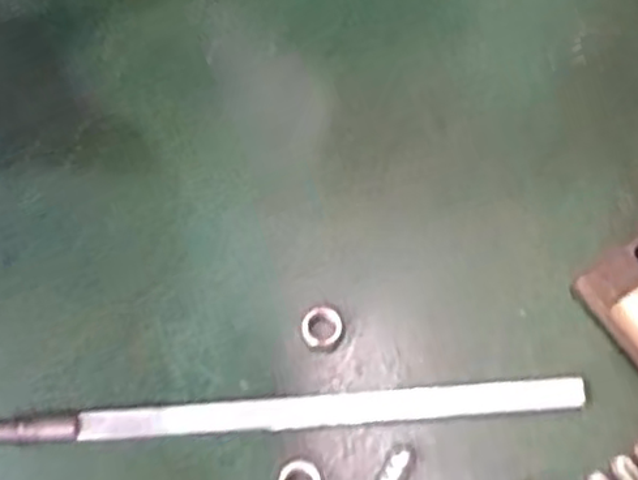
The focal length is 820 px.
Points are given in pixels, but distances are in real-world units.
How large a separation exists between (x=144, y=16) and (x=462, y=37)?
0.173 meters

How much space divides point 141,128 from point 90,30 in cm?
7.2

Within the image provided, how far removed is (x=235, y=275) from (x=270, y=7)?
0.498 feet

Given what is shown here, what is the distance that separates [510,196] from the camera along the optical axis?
39.9cm

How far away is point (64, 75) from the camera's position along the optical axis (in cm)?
43.1

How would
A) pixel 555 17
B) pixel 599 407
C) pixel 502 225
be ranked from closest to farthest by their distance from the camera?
pixel 599 407 → pixel 502 225 → pixel 555 17

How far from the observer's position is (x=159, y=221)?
0.400m

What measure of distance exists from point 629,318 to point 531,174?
86 millimetres

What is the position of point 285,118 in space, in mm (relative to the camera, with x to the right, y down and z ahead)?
(-17, -62, 415)

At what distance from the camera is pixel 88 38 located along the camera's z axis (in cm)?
44.0

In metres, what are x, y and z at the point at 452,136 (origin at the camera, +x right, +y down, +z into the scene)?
(0.066, -0.052, 0.408)

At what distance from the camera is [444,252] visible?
0.393 meters

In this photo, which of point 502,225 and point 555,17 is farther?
point 555,17

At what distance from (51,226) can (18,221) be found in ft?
0.053

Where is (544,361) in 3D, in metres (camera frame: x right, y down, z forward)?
(0.099, 0.053, 0.368)

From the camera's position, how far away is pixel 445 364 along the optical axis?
37.4 cm

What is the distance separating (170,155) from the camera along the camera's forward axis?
16.15 inches

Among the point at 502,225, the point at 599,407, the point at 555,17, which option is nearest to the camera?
the point at 599,407

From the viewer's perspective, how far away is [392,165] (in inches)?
15.96

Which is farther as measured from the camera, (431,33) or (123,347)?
(431,33)

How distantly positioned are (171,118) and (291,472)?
0.604 ft

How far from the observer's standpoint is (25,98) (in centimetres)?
42.6

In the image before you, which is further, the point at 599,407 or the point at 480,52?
the point at 480,52
